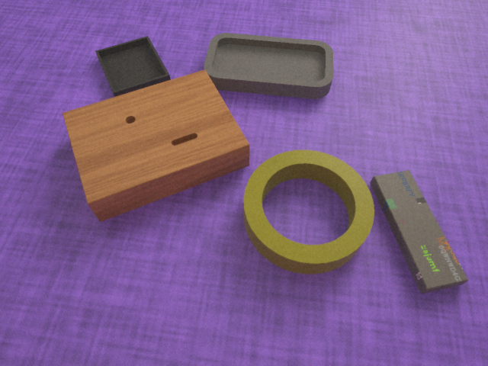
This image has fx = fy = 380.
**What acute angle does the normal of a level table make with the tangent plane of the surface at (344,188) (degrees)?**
Approximately 0 deg

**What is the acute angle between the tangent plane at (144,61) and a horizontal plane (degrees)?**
Approximately 0 deg

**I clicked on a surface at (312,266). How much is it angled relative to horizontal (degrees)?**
Approximately 88 deg

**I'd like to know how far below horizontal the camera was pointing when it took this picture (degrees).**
Approximately 58 deg

